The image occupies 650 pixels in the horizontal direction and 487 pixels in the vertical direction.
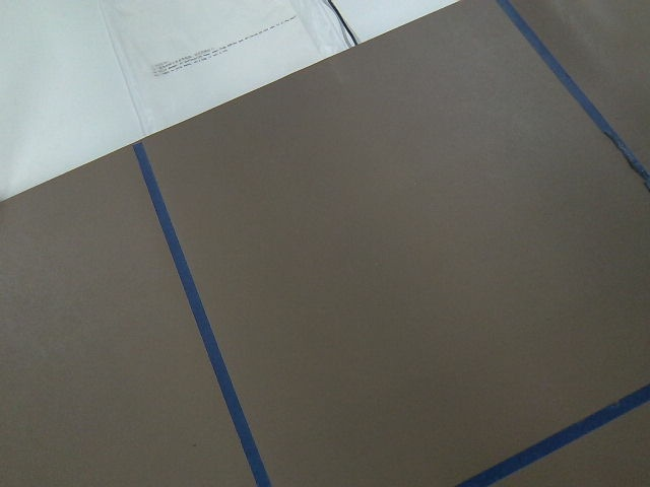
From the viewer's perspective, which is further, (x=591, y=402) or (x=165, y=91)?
(x=165, y=91)

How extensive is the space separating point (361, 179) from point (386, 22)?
0.293 metres

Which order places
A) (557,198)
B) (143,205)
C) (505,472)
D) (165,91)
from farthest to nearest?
(165,91) > (143,205) > (557,198) > (505,472)

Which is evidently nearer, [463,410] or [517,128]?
[463,410]

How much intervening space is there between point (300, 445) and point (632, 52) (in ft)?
1.567

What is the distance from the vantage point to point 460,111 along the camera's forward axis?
0.452 m

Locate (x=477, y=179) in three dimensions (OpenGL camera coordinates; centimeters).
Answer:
(13.8, 6.1, -42.7)

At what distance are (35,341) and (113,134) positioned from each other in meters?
0.285

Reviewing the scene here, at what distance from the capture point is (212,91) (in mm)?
598

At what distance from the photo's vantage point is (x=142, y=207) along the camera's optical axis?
445mm

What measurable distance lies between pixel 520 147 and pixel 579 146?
52 mm

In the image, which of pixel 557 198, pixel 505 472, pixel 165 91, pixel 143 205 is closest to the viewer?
pixel 505 472

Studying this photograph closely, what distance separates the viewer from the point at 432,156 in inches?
17.24

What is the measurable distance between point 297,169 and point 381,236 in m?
0.103

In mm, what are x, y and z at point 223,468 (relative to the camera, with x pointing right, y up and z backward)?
(-78, -171, -364)

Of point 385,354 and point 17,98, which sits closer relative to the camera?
point 385,354

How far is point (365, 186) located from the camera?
43.4 cm

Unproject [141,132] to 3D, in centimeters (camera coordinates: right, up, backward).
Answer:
(-22.8, 14.1, -58.5)

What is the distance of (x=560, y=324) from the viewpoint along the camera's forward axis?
0.379 metres

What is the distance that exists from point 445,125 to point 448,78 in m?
0.054

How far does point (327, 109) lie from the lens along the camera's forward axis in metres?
0.465

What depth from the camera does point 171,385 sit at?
15.29 inches

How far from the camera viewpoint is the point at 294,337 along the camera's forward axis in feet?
1.291
